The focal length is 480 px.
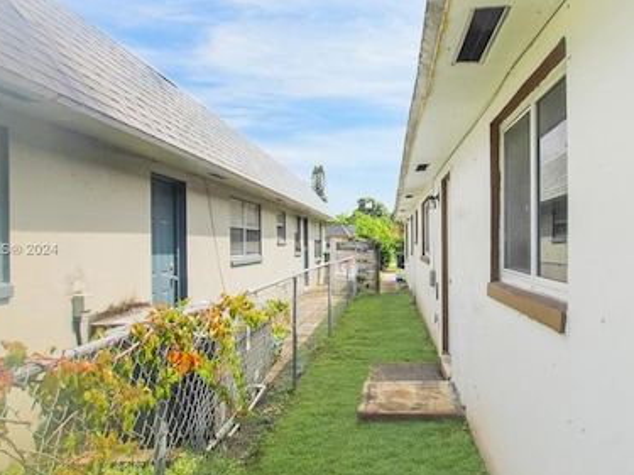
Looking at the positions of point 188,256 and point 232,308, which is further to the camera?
point 188,256

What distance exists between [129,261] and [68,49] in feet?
8.31

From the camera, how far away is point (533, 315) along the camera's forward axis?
8.40 ft

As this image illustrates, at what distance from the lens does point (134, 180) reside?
6756 millimetres

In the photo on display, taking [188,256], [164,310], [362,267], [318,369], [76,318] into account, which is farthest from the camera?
[362,267]

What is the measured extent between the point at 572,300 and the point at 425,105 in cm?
244

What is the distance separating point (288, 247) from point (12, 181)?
11.4 m

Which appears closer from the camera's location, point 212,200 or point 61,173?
point 61,173

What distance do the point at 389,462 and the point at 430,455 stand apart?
1.24ft

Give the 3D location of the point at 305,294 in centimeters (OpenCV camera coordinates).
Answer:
(-31, 192, 1608)

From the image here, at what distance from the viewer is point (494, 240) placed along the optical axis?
3.87m

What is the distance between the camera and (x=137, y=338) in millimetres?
2790

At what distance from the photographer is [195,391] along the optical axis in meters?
4.17

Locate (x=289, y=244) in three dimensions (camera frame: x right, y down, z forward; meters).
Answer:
(-0.80, 0.25, 16.23)

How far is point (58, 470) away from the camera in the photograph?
1942 millimetres

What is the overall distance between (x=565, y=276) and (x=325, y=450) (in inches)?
107

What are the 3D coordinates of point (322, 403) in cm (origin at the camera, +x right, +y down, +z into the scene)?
(8, 187, 542)

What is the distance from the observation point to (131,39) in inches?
397

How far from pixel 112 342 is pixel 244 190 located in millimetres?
8557

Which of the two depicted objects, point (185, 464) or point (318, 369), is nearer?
point (185, 464)

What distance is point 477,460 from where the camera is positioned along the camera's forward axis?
3814 mm

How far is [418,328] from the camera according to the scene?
389 inches

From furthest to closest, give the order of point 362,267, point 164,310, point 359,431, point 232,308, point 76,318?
1. point 362,267
2. point 76,318
3. point 359,431
4. point 232,308
5. point 164,310
